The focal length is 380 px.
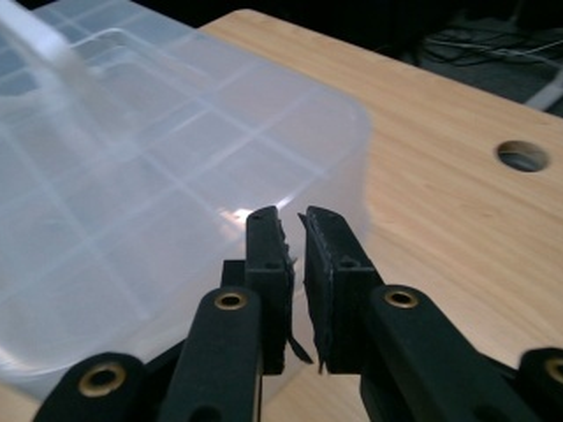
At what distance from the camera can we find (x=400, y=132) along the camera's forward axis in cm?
44.4

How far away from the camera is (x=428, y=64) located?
172.2 centimetres

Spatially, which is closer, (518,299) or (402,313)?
(402,313)

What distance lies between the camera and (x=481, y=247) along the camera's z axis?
1.104ft

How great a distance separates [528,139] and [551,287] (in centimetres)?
18.4

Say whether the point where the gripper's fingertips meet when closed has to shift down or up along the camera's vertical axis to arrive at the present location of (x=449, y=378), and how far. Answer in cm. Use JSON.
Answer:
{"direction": "down", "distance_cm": 1.7}

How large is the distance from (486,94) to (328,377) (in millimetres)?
398

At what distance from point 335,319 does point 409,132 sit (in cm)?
40.4

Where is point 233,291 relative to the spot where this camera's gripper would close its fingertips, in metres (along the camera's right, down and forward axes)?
(-0.012, 0.009, -0.039)

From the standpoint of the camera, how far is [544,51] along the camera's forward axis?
1.706 metres

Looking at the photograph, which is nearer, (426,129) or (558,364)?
(558,364)

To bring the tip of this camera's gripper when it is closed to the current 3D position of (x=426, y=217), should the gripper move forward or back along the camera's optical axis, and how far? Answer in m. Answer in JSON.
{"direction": "forward", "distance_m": 0.250}

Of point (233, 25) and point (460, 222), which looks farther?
point (233, 25)

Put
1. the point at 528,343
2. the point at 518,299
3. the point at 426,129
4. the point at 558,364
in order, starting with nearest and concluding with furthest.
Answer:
1. the point at 558,364
2. the point at 528,343
3. the point at 518,299
4. the point at 426,129

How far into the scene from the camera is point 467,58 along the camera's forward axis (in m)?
1.728

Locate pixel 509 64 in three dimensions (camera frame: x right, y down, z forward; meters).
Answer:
(0.967, -0.626, 1.676)

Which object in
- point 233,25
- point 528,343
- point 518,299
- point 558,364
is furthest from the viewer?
point 233,25

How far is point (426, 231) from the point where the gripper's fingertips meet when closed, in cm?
27.1

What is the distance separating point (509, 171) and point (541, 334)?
0.567 ft

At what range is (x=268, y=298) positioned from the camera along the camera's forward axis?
0.078 metres

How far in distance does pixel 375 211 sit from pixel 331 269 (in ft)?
0.991

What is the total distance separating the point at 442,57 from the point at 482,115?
149.6cm

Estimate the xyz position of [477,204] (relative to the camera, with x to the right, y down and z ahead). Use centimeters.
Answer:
(18.3, -0.6, 36.8)

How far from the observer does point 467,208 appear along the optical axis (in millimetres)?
365

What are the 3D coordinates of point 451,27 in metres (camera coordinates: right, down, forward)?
(0.832, -0.905, 1.920)

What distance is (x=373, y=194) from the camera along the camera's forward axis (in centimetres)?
38.6

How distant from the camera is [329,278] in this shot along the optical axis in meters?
0.079
